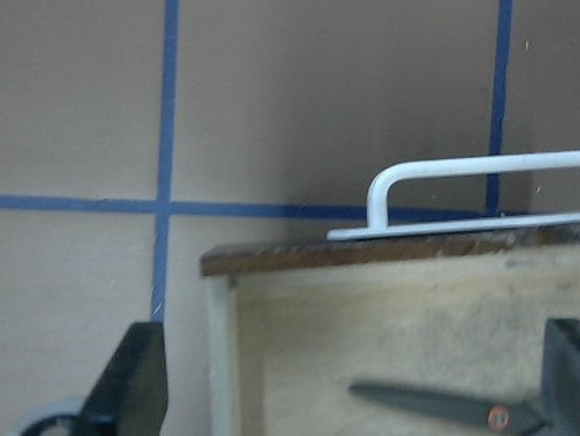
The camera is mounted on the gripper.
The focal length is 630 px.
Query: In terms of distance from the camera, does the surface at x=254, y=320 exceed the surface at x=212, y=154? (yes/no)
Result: no
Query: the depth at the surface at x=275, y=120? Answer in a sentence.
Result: The camera is 450 mm from the surface at x=275, y=120.
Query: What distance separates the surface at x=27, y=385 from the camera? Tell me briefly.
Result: Around 472 mm.
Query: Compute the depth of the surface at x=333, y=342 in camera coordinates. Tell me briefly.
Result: Around 346 mm.
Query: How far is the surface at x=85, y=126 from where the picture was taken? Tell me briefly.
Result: About 450 mm.
